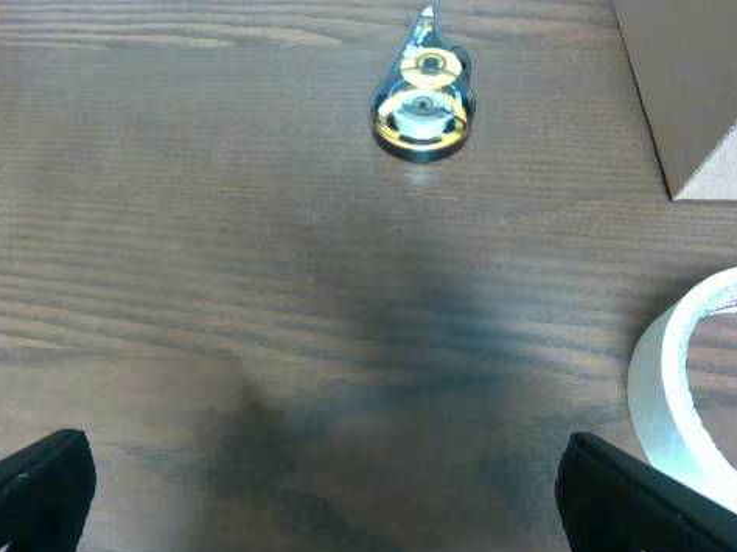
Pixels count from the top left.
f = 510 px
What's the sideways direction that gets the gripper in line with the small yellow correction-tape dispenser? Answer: Right
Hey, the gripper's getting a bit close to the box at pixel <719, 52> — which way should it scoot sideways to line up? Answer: Right
